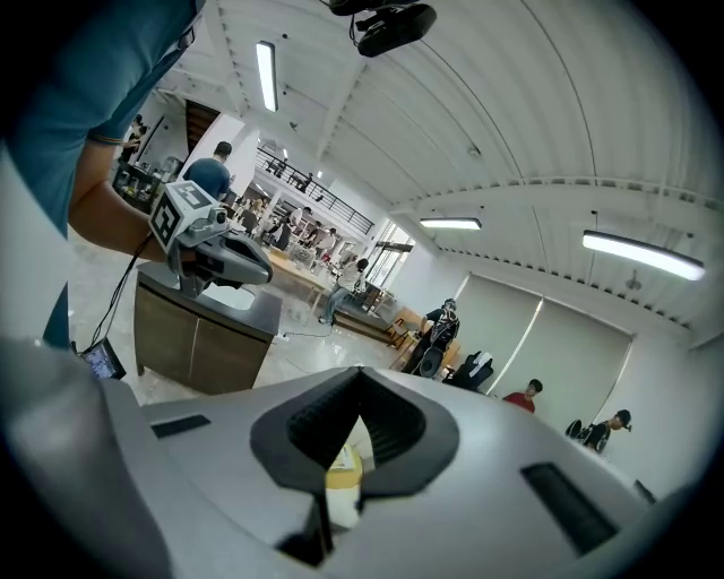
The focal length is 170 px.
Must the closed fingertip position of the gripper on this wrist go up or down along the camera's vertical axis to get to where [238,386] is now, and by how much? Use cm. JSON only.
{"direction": "down", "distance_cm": 54.0}

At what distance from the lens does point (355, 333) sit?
351.0 cm

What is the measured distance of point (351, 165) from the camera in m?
2.75

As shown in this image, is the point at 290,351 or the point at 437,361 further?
the point at 437,361

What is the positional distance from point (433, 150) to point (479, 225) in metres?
1.04

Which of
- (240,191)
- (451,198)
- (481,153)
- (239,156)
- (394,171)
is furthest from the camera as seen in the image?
(240,191)

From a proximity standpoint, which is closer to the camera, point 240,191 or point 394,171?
point 394,171

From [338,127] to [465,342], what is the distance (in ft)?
13.99

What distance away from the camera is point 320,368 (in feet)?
6.09

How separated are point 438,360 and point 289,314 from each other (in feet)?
7.73

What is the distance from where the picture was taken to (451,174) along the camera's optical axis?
5.704 feet

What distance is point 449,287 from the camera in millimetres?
3724

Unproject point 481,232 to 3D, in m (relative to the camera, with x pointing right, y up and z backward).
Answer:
(1.944, 0.897, -2.481)

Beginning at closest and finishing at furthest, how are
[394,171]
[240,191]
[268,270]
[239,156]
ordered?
[268,270] < [394,171] < [239,156] < [240,191]

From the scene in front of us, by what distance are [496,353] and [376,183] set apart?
382.7 centimetres

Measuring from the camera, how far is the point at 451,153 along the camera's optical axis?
1.43m

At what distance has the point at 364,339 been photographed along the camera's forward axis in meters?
3.44

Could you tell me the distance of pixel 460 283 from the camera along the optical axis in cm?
350.9

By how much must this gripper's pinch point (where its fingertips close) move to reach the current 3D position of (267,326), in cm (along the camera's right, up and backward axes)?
(-48.5, -15.1, -67.9)

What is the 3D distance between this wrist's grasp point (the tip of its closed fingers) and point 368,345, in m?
3.36

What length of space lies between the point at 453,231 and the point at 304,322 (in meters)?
3.19

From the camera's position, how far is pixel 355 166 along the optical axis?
2.72 m

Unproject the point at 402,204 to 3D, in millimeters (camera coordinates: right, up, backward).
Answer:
(726, 1606, -3135)

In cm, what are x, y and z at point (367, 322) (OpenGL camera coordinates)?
(4.8, -88.0, -401.7)

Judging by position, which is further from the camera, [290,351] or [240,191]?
[240,191]

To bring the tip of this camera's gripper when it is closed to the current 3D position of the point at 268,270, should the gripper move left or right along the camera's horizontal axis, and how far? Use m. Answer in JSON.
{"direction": "left", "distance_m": 0.126}

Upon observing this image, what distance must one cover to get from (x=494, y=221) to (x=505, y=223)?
152 mm
